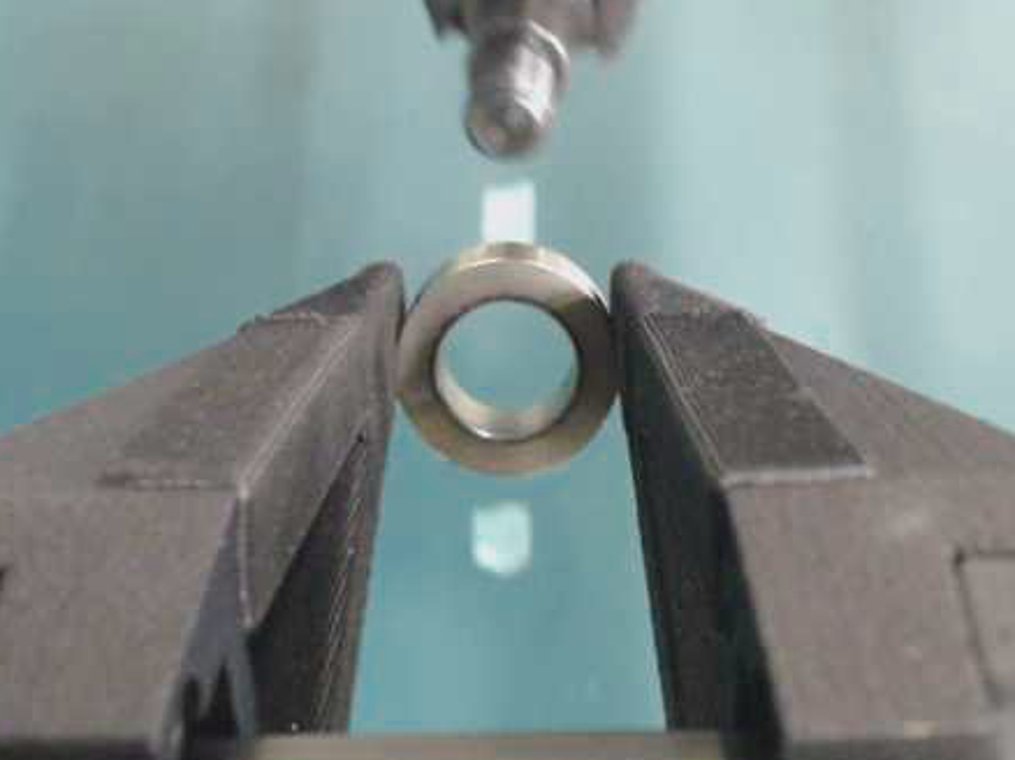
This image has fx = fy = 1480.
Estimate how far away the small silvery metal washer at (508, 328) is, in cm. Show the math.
Physical span ≈ 2.5 cm
Edges: (508, 244), (508, 473)
Span in pixels = 473 − 244 = 229 px
Depth = focal length × physical span / span in pixels = 1480 × 2.5 / 229 = 16.2 cm
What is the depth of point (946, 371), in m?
0.309
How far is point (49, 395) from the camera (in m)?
0.288
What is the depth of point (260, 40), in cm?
34.5
